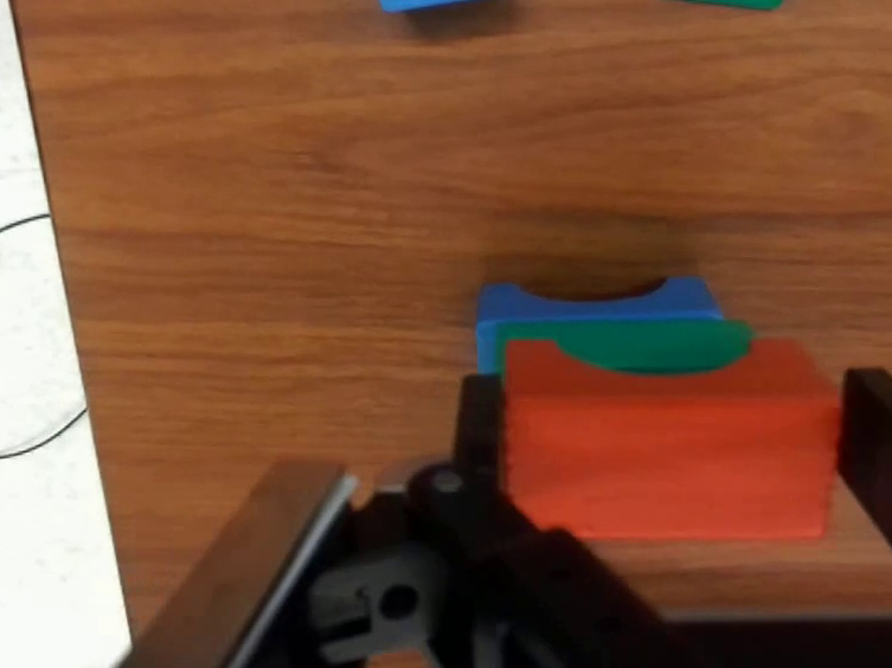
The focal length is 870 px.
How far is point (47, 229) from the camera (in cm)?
104.4
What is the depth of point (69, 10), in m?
0.221
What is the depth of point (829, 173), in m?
0.233
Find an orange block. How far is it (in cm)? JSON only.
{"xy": [647, 456], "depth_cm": 16.1}
